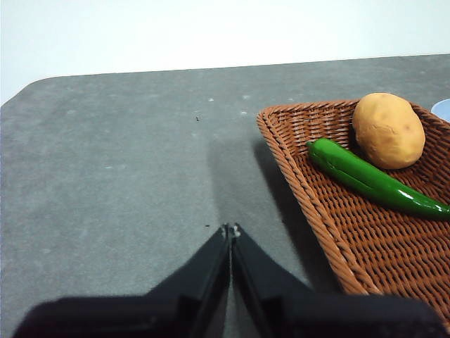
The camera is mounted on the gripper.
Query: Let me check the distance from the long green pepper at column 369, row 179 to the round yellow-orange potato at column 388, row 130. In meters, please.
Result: ~0.065 m
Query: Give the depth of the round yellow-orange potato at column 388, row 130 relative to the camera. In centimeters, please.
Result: ~33.1 cm
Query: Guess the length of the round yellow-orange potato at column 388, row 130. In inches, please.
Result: ~3.6 in
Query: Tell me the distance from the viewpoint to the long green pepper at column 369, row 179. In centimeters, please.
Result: ~30.4 cm
